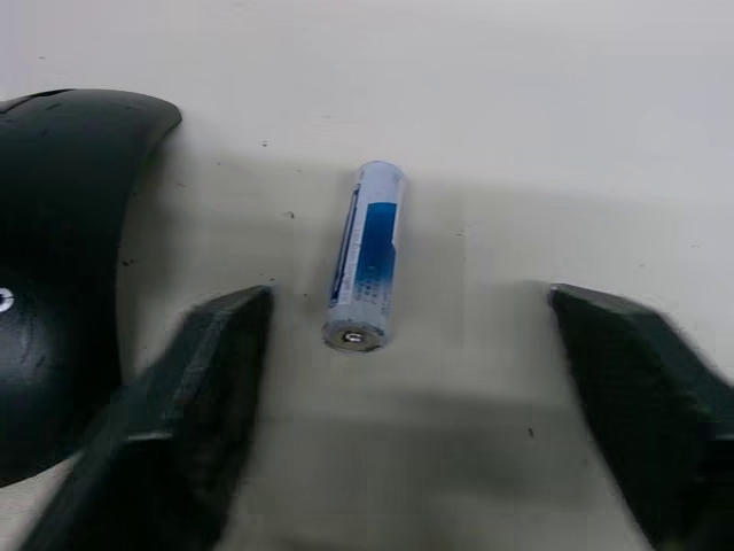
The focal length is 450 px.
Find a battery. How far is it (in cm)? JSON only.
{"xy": [358, 318], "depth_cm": 8.8}
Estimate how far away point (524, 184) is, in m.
0.129
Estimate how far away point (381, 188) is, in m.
0.114
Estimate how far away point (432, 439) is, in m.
0.092
